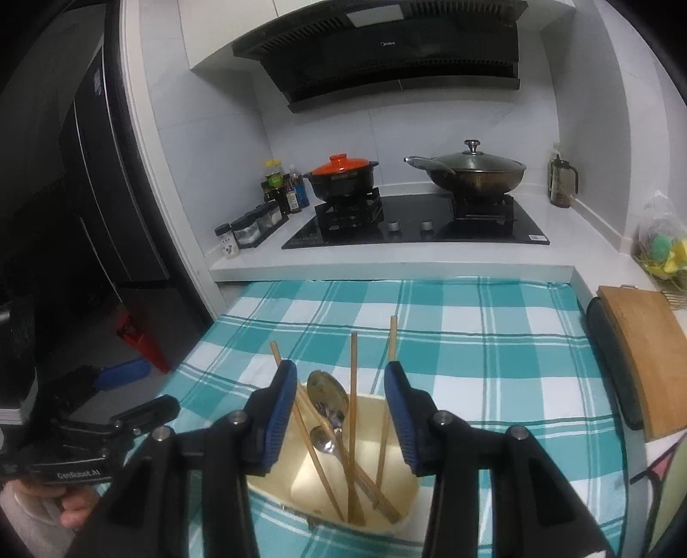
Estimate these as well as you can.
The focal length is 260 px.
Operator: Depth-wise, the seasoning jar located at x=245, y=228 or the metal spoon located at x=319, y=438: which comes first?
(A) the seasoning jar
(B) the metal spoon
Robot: (B)
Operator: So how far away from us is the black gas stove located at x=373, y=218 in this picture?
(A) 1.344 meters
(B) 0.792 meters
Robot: (B)
